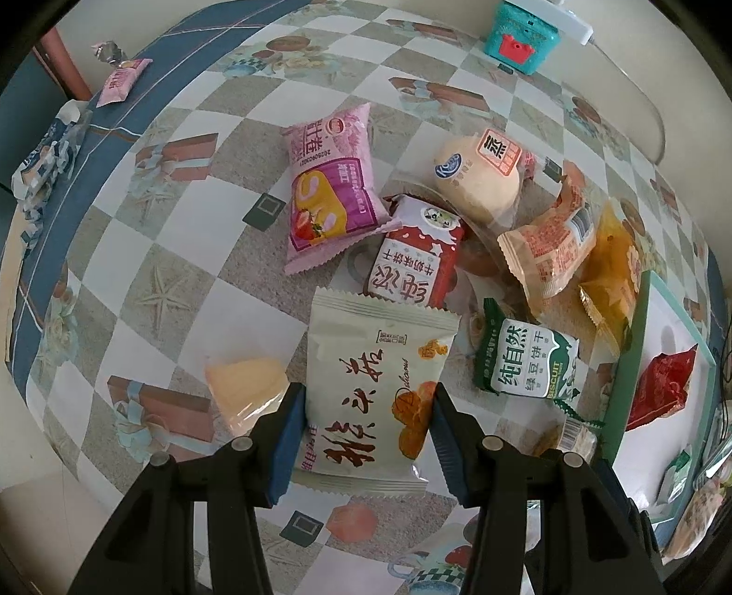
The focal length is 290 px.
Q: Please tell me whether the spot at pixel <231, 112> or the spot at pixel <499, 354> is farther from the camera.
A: The spot at pixel <231, 112>
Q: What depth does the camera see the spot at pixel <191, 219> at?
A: Approx. 0.165 metres
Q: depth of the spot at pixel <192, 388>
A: Approx. 0.143 metres
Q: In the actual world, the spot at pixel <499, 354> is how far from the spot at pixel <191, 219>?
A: Approx. 0.210 metres
